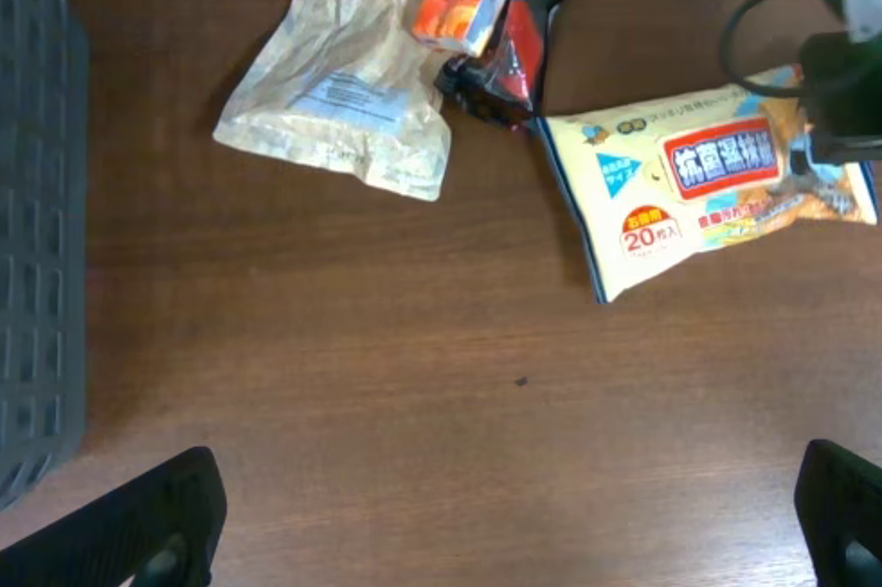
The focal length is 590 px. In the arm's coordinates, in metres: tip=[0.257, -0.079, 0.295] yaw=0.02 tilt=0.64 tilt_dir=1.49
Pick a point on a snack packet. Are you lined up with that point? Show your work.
Snack packet: at (690, 175)
Going straight down, the gripper lands at: (477, 398)
Error right in the picture ≈ 0.140 m
Error up in the picture ≈ 0.150 m
Picture right, in the arm's axes = (cos(yaw), sin(yaw)) = (cos(0.02), sin(0.02)) = (1.000, 0.020)
Picture up, in the arm's axes = (-sin(yaw), cos(yaw)) = (-0.020, 1.000)
Move = error right × picture right + error up × picture up = 0.140 × (1.000, 0.020) + 0.150 × (-0.020, 1.000) = (0.137, 0.153) m
Target = tip + move = (0.257, -0.079) + (0.137, 0.153) = (0.394, 0.074) m
Distance to move = √(0.137² + 0.153²) = 0.205 m
Lined up (within 0.02 m)? 0.205 ≥ 0.02, so no
